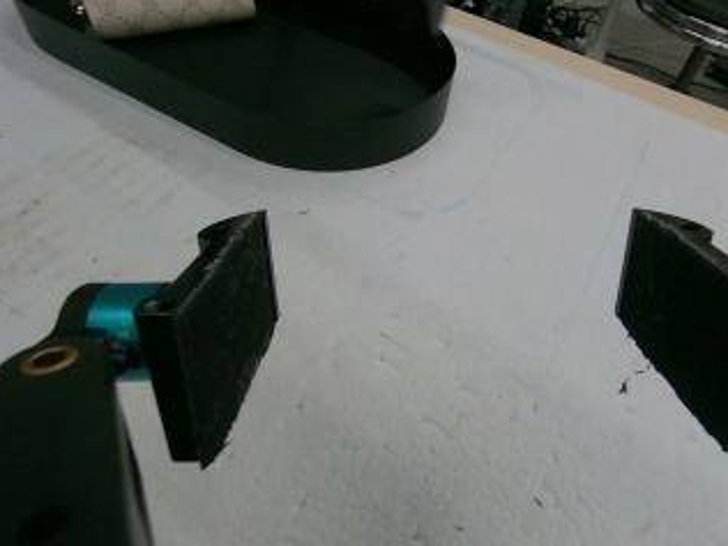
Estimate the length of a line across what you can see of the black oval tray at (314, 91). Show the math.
Physical size ~ 24.4 cm
Edges: (39, 45), (444, 112)
Size in the image = sqrt((444 - 39)**2 + (112 - 45)**2) = 411 px
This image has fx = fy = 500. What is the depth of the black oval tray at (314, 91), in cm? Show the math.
Distance from the camera = focal length * physical size / size in the image = 500 * 24.4 / 411 = 29.7 cm
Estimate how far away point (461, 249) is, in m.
0.238
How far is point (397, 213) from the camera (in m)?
0.248
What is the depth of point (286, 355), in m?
0.192
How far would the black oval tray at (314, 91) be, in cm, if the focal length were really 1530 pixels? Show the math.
Distance from the camera = focal length * physical size / size in the image = 1530 * 24.4 / 411 = 90.8 cm
